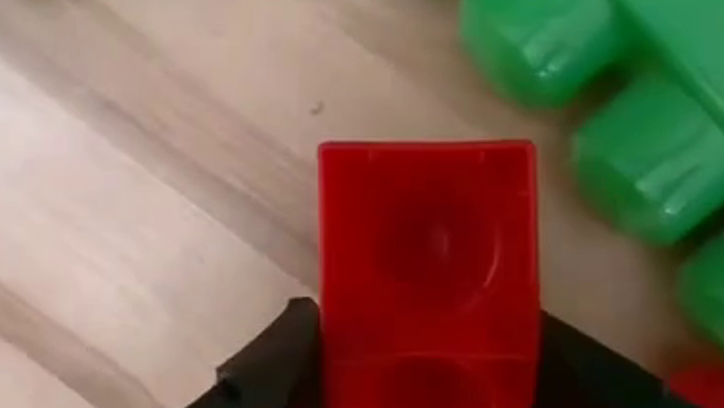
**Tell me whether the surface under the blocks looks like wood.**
Yes, it does.

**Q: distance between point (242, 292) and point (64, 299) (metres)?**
0.038

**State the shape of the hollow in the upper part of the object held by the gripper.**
Round

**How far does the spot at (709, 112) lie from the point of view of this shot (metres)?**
0.094

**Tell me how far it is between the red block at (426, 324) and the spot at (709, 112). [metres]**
0.054

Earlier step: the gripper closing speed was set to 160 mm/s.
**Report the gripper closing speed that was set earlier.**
160 mm/s

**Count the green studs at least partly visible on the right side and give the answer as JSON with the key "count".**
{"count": 3}

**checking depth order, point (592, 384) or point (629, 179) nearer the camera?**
point (592, 384)

